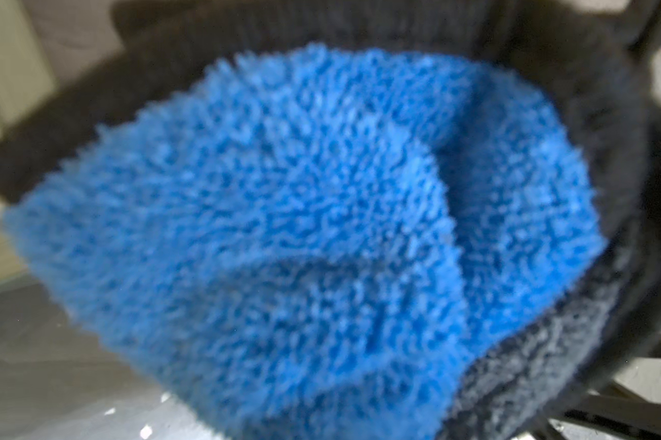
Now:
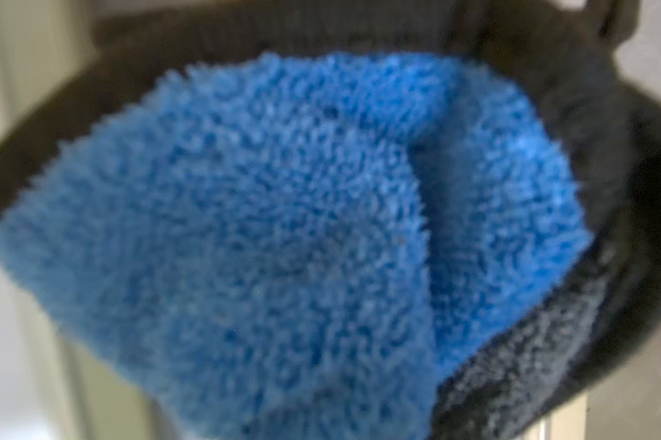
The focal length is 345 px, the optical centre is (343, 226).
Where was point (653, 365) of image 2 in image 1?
hidden
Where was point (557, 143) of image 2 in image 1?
moved
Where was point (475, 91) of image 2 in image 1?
moved
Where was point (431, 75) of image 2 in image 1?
moved
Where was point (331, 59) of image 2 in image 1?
moved
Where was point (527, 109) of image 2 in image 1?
moved
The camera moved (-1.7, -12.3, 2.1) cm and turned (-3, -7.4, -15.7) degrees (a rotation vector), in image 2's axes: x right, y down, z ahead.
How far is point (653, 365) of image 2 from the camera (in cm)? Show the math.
In image 1: hidden, so can't triangulate
Depth by eye ~ 19.9 cm
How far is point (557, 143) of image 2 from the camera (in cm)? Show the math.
In image 1: it moved, so can't triangulate
Depth by eye ~ 5.4 cm
